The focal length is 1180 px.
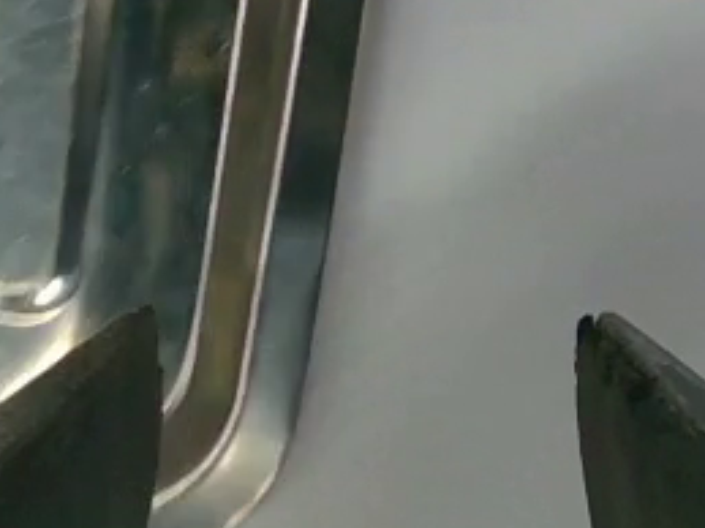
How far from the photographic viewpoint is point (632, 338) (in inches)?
5.28

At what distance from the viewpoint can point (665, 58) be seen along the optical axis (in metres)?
0.202

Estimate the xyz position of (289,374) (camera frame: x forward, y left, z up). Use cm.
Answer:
(20.5, 1.1, -1.9)

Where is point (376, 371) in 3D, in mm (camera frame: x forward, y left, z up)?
(210, -4, -19)

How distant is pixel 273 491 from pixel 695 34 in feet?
0.360

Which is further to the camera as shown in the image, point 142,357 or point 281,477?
point 281,477

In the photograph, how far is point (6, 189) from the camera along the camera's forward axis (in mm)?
198

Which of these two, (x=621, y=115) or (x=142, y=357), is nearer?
(x=142, y=357)

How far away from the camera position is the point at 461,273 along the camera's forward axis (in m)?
0.207

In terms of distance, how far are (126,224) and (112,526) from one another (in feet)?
0.285

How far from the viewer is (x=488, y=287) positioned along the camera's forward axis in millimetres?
208

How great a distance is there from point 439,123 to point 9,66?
0.238 ft

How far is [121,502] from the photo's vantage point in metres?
0.125

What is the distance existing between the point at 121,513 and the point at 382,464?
0.094m

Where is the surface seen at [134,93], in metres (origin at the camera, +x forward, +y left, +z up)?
(0.196, 0.036, 0.029)

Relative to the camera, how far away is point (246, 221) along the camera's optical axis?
0.201 meters

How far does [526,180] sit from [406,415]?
0.047 metres

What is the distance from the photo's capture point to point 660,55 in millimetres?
202

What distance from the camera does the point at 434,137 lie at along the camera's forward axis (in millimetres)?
202

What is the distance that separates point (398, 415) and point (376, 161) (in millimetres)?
46
